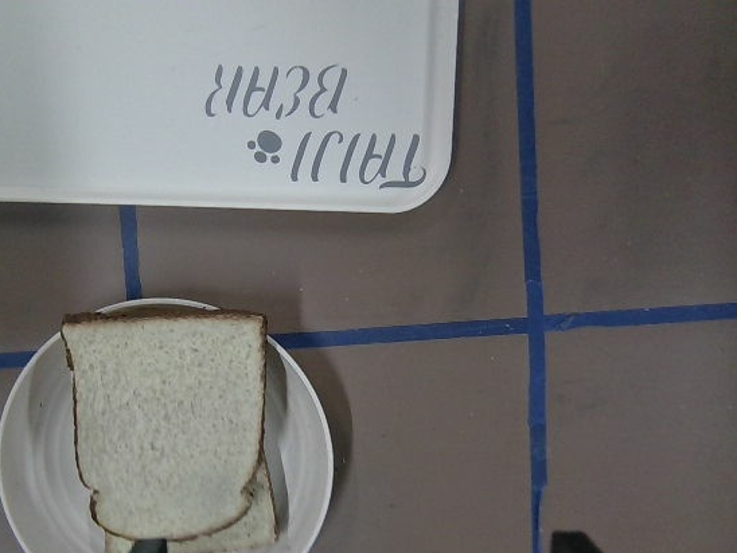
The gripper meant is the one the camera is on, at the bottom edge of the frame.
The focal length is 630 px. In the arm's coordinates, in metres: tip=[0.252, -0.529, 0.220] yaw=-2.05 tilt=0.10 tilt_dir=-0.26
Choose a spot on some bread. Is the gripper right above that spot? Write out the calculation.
Bread: pixel (167, 382)
Spot straight below the gripper: (338, 409)
Offset right in the picture: about -0.095 m
Offset up in the picture: about 0.024 m
Picture right, in the arm's axes = (cos(yaw), sin(yaw)) = (cos(-2.05), sin(-2.05)) = (-0.461, -0.887)
Picture up, in the arm's axes = (-sin(yaw), cos(yaw)) = (0.887, -0.461)
Move = offset right * picture right + offset up * picture up = -0.095 * (-0.461, -0.887) + 0.024 * (0.887, -0.461) = (0.065, 0.073) m
Target = tip + move = (0.252, -0.529) + (0.065, 0.073) = (0.317, -0.456) m
Distance to move = sqrt(0.065^2 + 0.073^2) = 0.098 m
Lined up (within 0.02 m)? 0.098 >= 0.02, so no
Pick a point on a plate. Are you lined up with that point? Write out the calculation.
Plate: pixel (45, 497)
Spot straight below the gripper: (338, 409)
Offset right in the picture: about -0.183 m
Offset up in the picture: about -0.050 m
Picture right, in the arm's axes = (cos(yaw), sin(yaw)) = (cos(-2.05), sin(-2.05)) = (-0.461, -0.887)
Picture up, in the arm's axes = (-sin(yaw), cos(yaw)) = (0.887, -0.461)
Move = offset right * picture right + offset up * picture up = -0.183 * (-0.461, -0.887) + (-0.050) * (0.887, -0.461) = (0.040, 0.185) m
Target = tip + move = (0.252, -0.529) + (0.040, 0.185) = (0.292, -0.344) m
Distance to move = sqrt(0.040^2 + 0.185^2) = 0.189 m
Lined up (within 0.02 m)? 0.189 >= 0.02, so no
